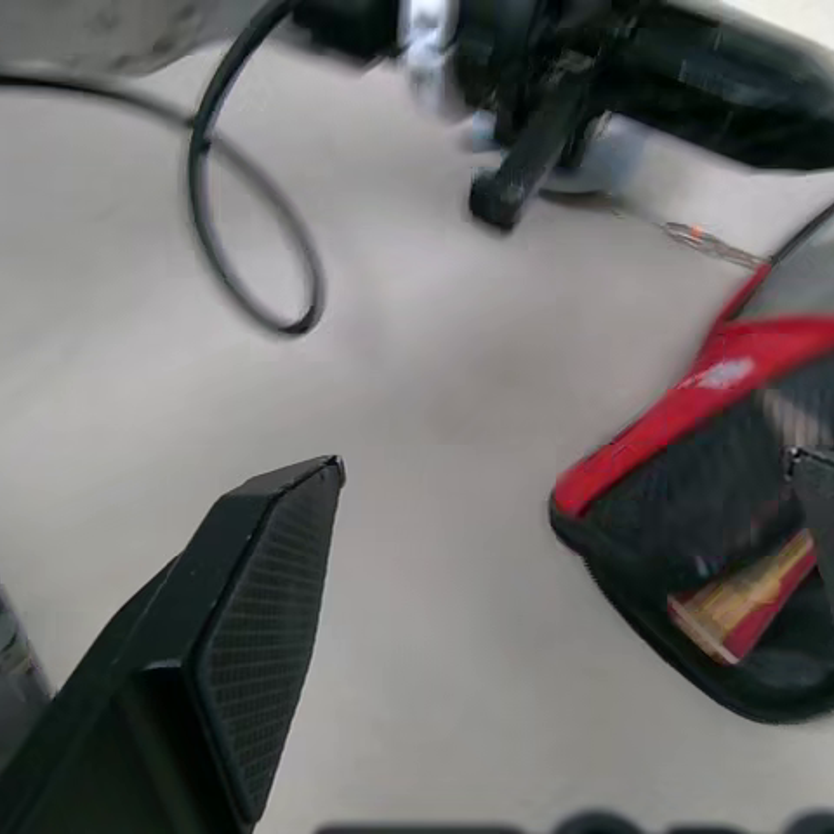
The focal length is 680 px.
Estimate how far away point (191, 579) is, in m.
0.07
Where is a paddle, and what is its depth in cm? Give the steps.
Location: (747, 598)
Opposite edges: (690, 637), (806, 575)
Size in pixels = √((806 - 690)² + (637 - 575)²) = 132 px
Physical size ≈ 4.9 cm
Depth = focal length × physical size / size in pixels = 680 × 4.9 / 132 = 25.2 cm
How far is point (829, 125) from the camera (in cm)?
17.1
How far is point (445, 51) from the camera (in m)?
0.18
